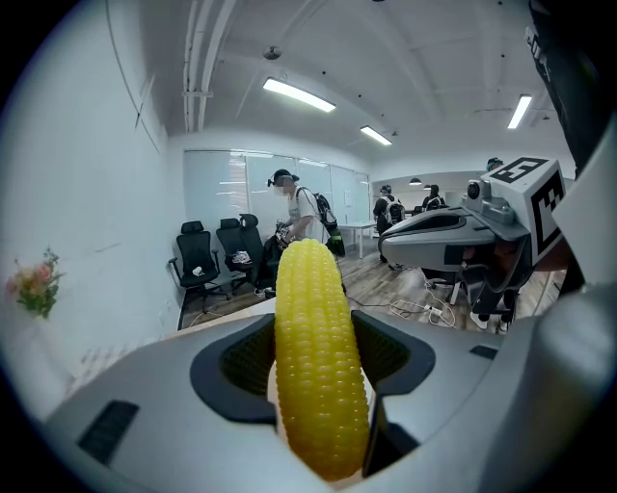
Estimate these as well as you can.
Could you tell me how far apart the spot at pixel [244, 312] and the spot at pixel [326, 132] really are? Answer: 4.16 m
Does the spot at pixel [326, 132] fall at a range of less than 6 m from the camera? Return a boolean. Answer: True
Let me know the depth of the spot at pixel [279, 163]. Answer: 2.58 m
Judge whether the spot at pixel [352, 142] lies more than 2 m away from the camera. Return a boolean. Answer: True
